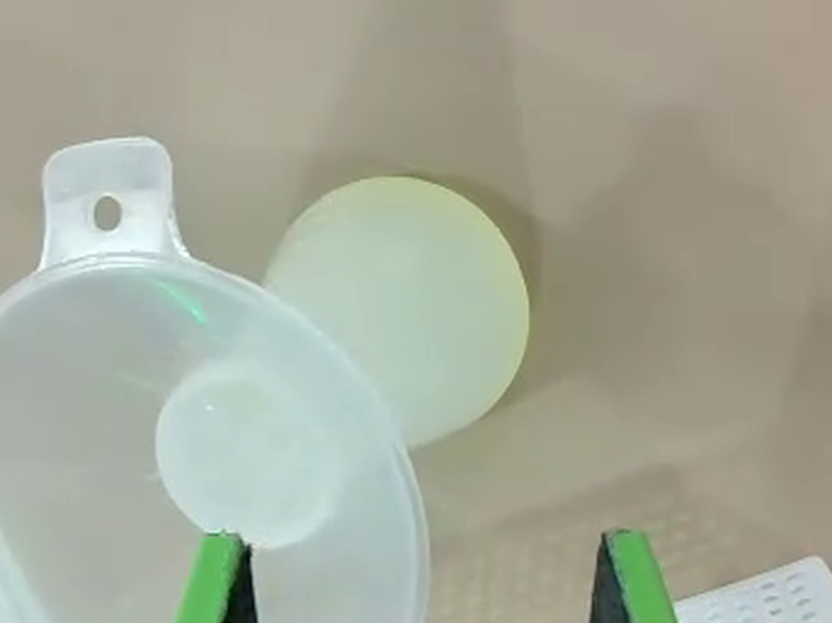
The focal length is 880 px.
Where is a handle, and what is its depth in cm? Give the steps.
Location: (105, 187)
Edges: (104, 142), (113, 253)
Apparent size = √((113 - 104)² + (253 - 142)²) = 111 px
Actual size ≈ 1.9 cm
Distance from the camera = focal length × actual size / apparent size = 880 × 1.9 / 111 = 15.1 cm
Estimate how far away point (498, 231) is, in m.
0.337
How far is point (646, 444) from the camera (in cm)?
34.6
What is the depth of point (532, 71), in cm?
31.6
